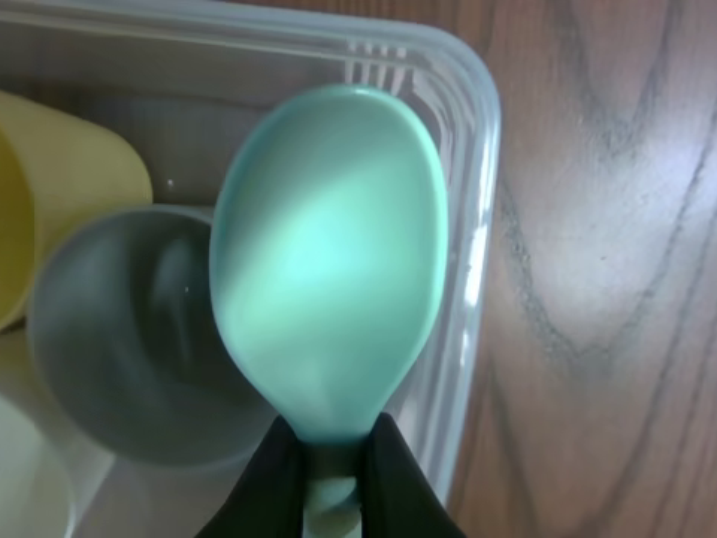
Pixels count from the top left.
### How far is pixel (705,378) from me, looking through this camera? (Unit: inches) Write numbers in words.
nine inches

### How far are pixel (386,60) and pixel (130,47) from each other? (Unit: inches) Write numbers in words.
four inches

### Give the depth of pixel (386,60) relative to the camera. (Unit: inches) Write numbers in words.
eight inches

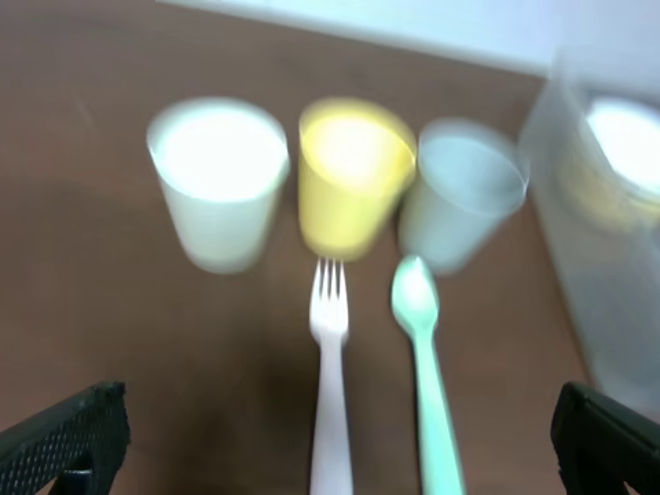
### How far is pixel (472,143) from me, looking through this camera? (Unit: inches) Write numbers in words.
thirteen inches

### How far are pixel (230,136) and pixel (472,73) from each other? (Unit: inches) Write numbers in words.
sixteen inches

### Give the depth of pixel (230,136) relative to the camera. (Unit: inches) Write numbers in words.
twelve inches

